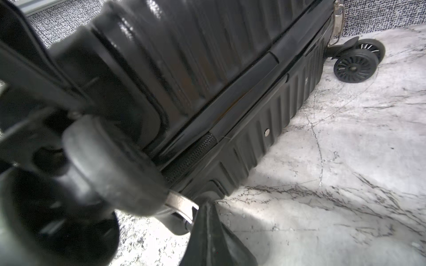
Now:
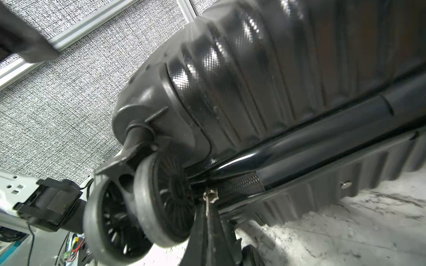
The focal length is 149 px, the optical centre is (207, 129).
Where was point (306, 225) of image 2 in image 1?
hidden
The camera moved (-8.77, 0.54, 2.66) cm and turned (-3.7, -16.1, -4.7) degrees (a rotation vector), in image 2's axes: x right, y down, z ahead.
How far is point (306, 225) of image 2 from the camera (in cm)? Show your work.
Match in image 1: hidden, so can't triangulate
Depth by eye ≈ 18.5 cm
